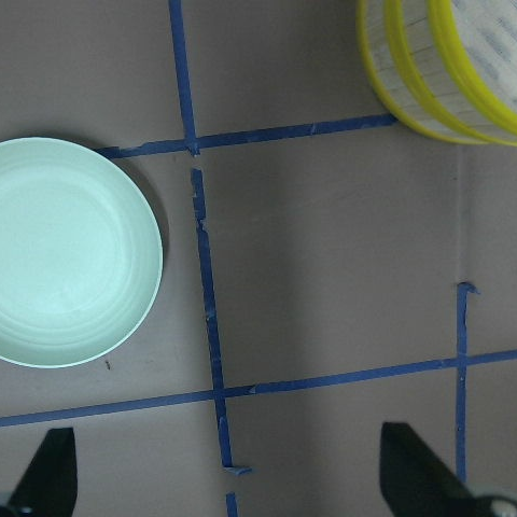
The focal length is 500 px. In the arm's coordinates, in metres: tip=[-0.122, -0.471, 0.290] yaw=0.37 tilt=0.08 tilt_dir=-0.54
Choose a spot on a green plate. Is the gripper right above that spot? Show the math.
Green plate: pixel (43, 239)
Going straight down, the gripper lands at: (184, 264)
Error right in the picture: about -0.124 m
Error up in the picture: about 0.028 m
Picture right, in the arm's axes = (cos(yaw), sin(yaw)) = (cos(0.37), sin(0.37)) = (0.932, 0.362)
Picture up, in the arm's axes = (-sin(yaw), cos(yaw)) = (-0.362, 0.932)
Move = error right * picture right + error up * picture up = -0.124 * (0.932, 0.362) + 0.028 * (-0.362, 0.932) = (-0.126, -0.019) m
New position = tip + move = (-0.122, -0.471) + (-0.126, -0.019) = (-0.248, -0.490) m
Distance to move = sqrt((-0.126)^2 + (-0.019)^2) = 0.127 m
Lined up (within 0.02 m)? 0.127 >= 0.02, so no
